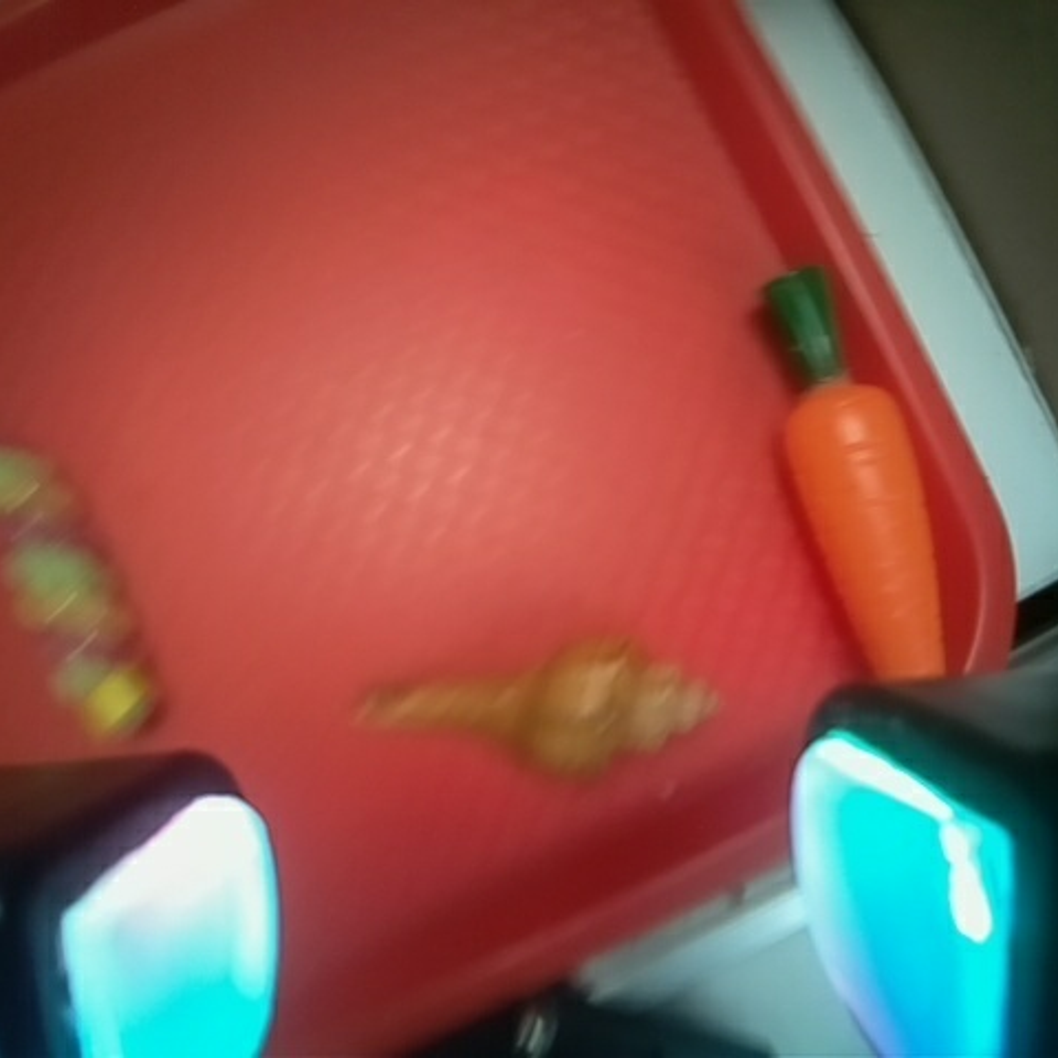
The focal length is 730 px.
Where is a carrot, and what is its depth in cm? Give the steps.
Pixel: (845, 435)
Opposite edges: (799, 493), (913, 460)
Size in pixels = sqrt((913 - 799)**2 + (493 - 460)**2) = 119 px
Physical size ~ 2.8 cm
Depth = focal length * physical size / size in pixels = 730 * 2.8 / 119 = 17.2 cm
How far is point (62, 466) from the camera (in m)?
0.186
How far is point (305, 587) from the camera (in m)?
0.188
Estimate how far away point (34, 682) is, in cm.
18.1
